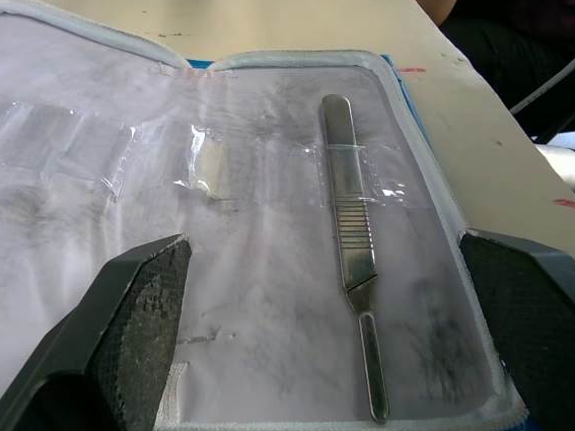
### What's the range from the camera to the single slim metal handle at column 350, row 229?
It's about 0.111 m away.

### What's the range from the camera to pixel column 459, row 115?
It's about 0.169 m away.

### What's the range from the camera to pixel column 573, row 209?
It's about 0.132 m away.

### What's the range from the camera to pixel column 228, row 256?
It's about 0.106 m away.

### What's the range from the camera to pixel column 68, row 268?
It's about 0.101 m away.

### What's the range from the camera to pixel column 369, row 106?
It's about 0.156 m away.

